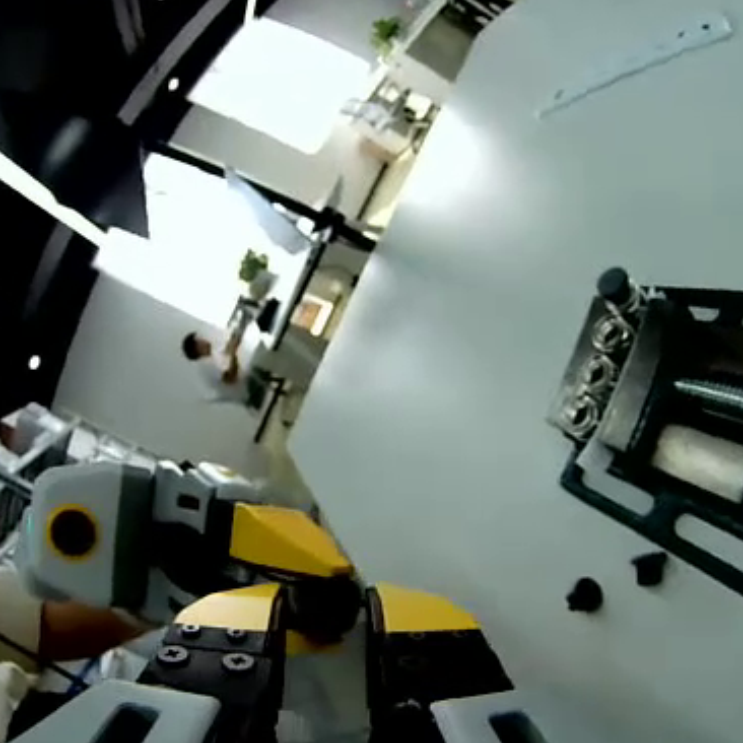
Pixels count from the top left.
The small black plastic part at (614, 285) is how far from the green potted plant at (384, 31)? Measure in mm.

Approx. 4730 millimeters

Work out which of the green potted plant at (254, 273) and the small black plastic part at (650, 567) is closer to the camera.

The small black plastic part

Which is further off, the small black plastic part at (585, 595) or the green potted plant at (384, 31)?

The green potted plant

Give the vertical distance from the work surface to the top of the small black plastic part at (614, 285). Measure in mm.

Approx. 67 millimeters

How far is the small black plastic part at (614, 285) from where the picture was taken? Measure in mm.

Approx. 170 millimeters

